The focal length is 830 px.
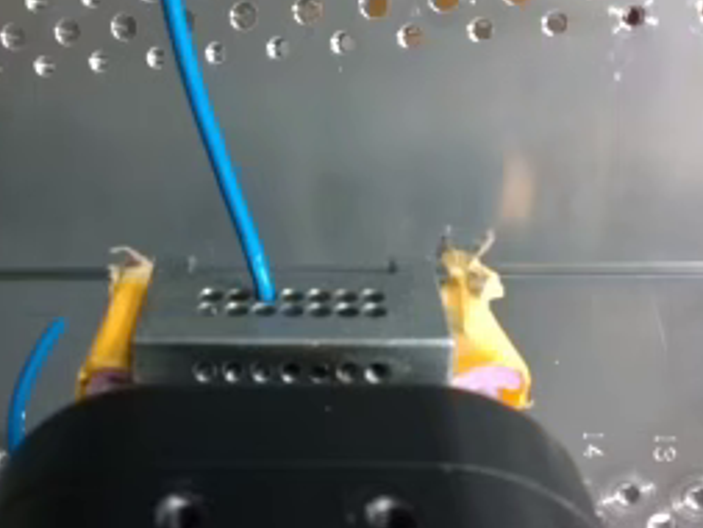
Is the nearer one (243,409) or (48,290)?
(243,409)

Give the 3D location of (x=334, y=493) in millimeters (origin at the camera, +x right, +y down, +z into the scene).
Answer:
(-2, 20, 74)

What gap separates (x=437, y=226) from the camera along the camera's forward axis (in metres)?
0.256

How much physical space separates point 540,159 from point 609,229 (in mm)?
28

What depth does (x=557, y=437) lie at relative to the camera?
0.264 metres

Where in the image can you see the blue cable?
(195,87)

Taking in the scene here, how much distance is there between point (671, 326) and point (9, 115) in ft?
0.721

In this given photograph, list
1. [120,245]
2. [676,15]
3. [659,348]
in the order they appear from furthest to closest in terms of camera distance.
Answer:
[120,245] > [659,348] > [676,15]

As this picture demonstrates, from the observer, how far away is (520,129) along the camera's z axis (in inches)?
9.63

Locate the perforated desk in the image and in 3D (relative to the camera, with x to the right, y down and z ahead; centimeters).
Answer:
[568, 87], at (6.1, -5.0, 24.0)

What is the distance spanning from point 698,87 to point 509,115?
0.163 feet

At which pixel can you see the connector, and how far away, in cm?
(287, 334), 10.4 cm

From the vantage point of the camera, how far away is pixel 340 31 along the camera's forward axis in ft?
0.811

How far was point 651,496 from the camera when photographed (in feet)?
0.861

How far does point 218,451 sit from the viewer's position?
0.256 ft

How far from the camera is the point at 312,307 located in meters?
0.111

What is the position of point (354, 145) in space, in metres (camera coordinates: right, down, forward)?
(0.001, -0.036, 0.254)

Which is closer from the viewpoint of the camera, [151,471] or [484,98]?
[151,471]

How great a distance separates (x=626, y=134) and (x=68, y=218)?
179 millimetres

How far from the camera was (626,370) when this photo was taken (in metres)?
0.255
